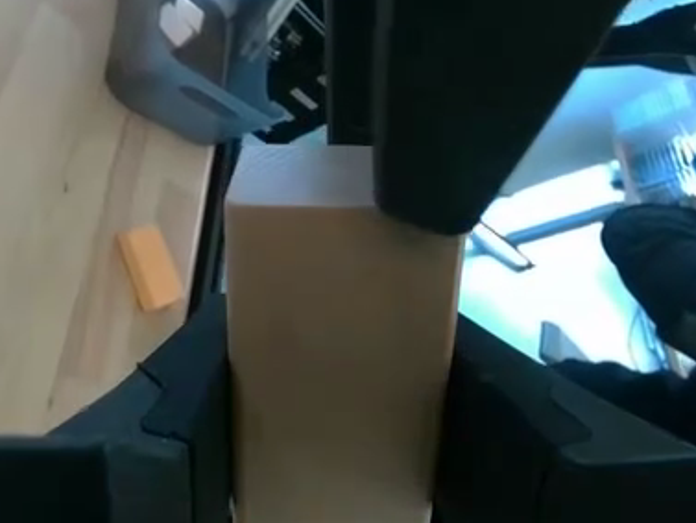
**Question:** Looking at the picture, what's the actual width of the orange block near (141, 243)?
1: 5.3 centimetres 2: 2.3 centimetres 3: 3.5 centimetres
**Answer:** 3: 3.5 centimetres

**Question:** How far is it from the orange block near (141, 243) over to the pale tan rectangular wooden block near (342, 276)?
1: 18.4 centimetres 2: 39.6 centimetres
**Answer:** 2: 39.6 centimetres

**Question:** What's the overall length of the orange block near (141, 243)?
1: 3.7 centimetres 2: 6.4 centimetres 3: 2.2 centimetres
**Answer:** 2: 6.4 centimetres

